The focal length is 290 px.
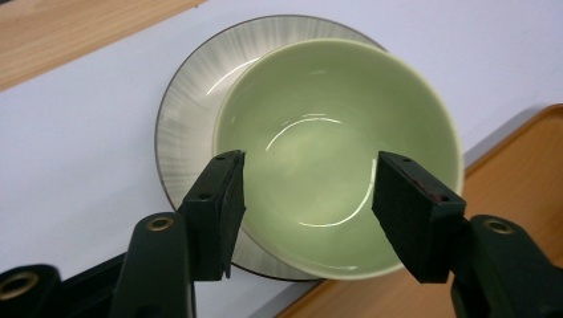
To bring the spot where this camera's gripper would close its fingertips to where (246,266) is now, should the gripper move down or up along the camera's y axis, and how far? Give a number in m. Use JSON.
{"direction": "down", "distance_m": 0.058}

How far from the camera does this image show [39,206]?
7.30 inches

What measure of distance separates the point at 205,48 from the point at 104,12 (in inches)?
4.21

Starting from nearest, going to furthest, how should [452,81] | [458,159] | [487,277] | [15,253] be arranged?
[487,277], [458,159], [15,253], [452,81]

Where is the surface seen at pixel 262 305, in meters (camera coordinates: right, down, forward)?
(-0.012, 0.092, 0.181)

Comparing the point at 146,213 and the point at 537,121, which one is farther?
the point at 537,121

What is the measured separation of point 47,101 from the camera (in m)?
0.205

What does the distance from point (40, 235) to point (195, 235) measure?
0.172 m

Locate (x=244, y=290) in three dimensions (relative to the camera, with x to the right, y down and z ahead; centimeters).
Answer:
(-2.3, 8.4, 18.3)

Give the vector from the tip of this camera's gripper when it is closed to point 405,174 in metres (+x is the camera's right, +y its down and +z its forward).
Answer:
(0.027, 0.002, -0.026)

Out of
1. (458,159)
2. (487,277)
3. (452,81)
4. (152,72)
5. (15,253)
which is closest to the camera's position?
(487,277)

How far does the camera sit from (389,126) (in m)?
0.178

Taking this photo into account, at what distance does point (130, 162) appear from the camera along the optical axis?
20.0cm

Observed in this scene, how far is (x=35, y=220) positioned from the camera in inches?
7.20

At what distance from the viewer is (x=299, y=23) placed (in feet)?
0.699

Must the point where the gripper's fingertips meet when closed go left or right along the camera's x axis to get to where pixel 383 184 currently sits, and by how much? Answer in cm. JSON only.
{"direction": "right", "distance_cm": 2.4}

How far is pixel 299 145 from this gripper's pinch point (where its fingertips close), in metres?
0.096

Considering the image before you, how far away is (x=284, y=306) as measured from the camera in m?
0.182

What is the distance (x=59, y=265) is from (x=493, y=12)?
0.405 metres

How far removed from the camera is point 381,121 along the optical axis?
18.1 centimetres

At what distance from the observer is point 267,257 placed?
173 mm

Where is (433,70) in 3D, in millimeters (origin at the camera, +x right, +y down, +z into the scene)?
(129, -75, 243)

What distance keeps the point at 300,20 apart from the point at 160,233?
0.195 meters

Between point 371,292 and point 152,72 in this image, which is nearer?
point 371,292

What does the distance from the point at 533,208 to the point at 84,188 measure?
320 mm

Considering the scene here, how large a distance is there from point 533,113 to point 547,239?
0.340ft

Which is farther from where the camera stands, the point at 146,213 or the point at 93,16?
the point at 93,16
